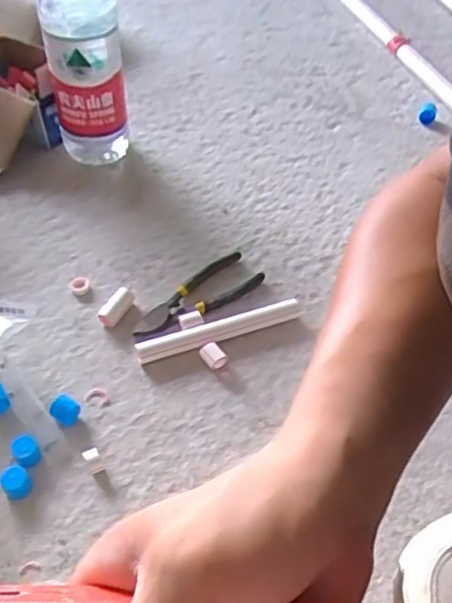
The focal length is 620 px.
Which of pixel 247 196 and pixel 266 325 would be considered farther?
pixel 247 196

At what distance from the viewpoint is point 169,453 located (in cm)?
56.9

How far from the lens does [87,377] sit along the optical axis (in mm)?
616

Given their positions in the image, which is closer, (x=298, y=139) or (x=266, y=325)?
(x=266, y=325)

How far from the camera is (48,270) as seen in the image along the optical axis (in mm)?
710

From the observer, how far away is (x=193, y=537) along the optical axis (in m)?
0.199

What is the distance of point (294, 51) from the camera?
1039 millimetres

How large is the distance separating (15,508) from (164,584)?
1.283 feet

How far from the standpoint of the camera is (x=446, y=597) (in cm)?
44.2

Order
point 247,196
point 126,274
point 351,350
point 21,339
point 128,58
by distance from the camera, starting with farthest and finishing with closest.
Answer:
point 128,58, point 247,196, point 126,274, point 21,339, point 351,350

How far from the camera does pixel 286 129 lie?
2.948ft

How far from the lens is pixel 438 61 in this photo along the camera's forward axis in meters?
1.048

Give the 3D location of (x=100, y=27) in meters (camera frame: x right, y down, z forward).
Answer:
(-0.140, -0.306, 0.710)

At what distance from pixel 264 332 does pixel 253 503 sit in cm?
45.0

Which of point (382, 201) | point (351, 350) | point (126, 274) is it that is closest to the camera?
point (351, 350)

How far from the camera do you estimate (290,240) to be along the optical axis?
755 millimetres

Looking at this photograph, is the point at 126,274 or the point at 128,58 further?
the point at 128,58

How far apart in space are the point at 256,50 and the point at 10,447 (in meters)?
0.776

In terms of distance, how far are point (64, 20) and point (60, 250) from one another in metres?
0.253

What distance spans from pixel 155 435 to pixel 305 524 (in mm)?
384

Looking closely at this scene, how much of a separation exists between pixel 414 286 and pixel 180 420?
0.332 metres

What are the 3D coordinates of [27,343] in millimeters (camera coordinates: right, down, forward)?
(-205, 43, 642)

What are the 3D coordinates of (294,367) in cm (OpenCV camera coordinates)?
(7.0, 6.7, 63.3)
